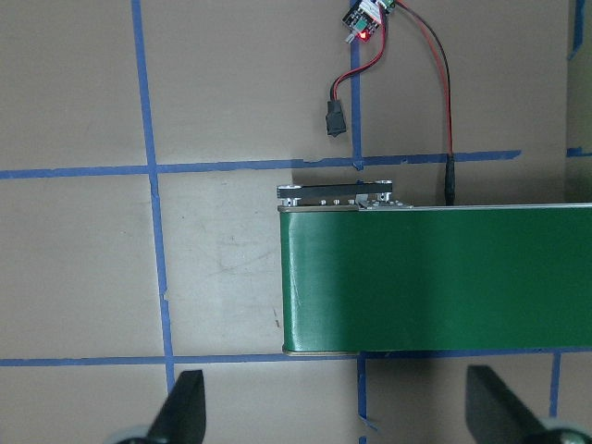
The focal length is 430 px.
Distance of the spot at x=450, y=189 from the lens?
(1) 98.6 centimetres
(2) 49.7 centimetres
(2) 49.7 centimetres
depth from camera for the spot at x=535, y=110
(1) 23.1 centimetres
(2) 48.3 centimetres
(2) 48.3 centimetres
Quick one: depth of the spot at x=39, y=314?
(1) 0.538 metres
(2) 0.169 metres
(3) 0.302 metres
(1) 0.538 metres
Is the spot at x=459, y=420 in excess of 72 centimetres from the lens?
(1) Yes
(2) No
(2) No
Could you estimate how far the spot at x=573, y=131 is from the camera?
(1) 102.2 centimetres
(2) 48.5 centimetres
(2) 48.5 centimetres
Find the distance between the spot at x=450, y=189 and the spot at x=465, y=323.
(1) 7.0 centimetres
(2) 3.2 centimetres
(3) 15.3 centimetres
(3) 15.3 centimetres
